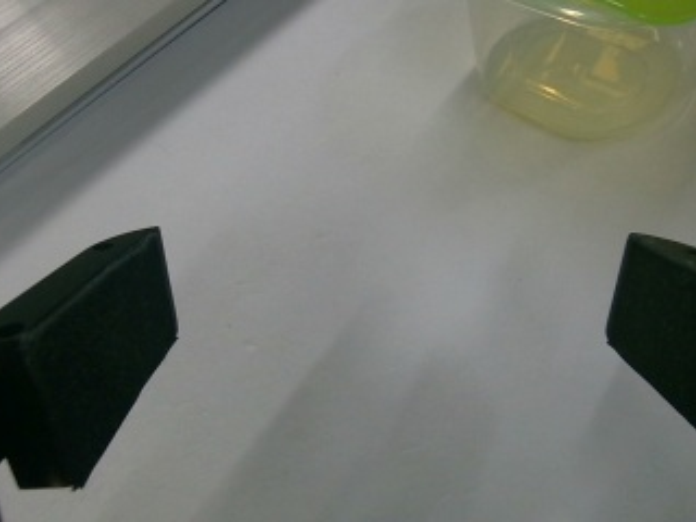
<question>What's the distance to the spot at pixel (612, 253) from the camera position?</question>
<answer>About 5.6 inches.</answer>
<question>How far does the camera sit from the spot at pixel (681, 83)?</question>
<answer>About 6.8 inches.</answer>
<question>Between the spot at pixel (612, 253) and the spot at pixel (294, 190), what's the distance?</question>
<answer>About 4.2 inches.</answer>
<question>If you measured straight from the spot at pixel (684, 64) to the spot at pixel (681, 83) with a ruler, what would you get?</question>
<answer>About 0.4 inches.</answer>
<question>The spot at pixel (436, 279) is how far from the camera?</question>
<answer>About 5.8 inches.</answer>
<question>Find the distance between the spot at pixel (436, 138) and the spot at pixel (436, 279).</question>
<answer>About 2.3 inches.</answer>
<question>Depth to the spot at pixel (684, 64), please.</question>
<answer>About 6.9 inches.</answer>
<question>the depth at the spot at pixel (294, 190)?</question>
<answer>About 6.8 inches.</answer>
